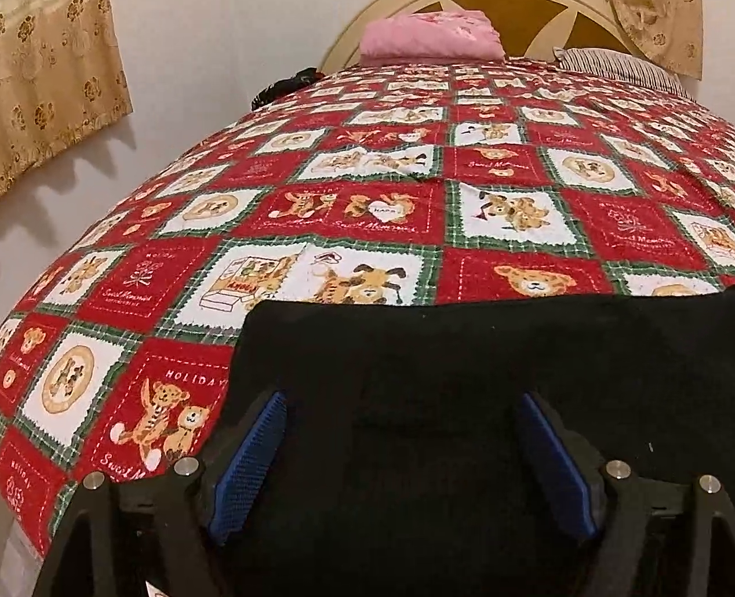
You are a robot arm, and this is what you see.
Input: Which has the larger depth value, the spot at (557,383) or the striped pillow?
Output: The striped pillow.
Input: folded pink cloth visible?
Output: Yes.
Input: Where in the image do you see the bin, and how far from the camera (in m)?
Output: Can't see any bin.
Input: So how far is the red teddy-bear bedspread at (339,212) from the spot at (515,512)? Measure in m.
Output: Approx. 0.239 metres.
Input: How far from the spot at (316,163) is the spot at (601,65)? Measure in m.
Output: Approx. 1.289 metres.
